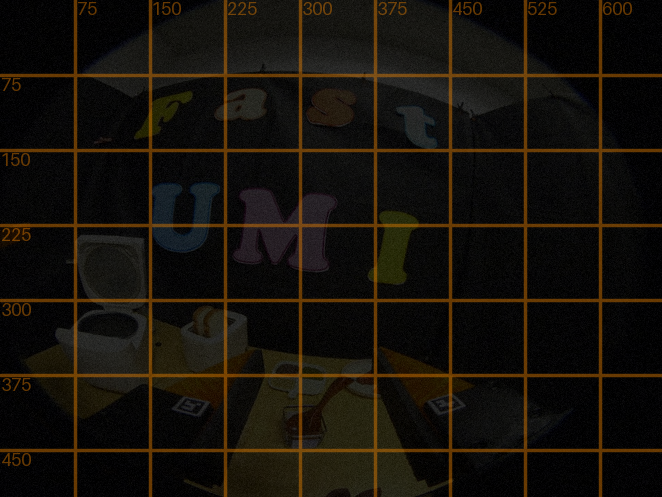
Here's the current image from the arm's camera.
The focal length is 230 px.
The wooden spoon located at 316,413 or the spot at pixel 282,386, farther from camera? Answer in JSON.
{"value": "spot at pixel 282,386"}
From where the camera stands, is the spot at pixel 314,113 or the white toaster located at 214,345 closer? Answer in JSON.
{"value": "white toaster located at 214,345"}
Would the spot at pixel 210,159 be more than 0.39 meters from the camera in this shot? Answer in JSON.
{"value": true}
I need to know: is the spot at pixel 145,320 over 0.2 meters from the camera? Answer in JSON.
{"value": true}
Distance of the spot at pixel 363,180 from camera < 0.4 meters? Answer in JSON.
{"value": false}
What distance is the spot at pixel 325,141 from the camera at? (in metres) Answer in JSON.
{"value_m": 0.764}
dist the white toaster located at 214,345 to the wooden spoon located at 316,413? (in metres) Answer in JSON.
{"value_m": 0.306}
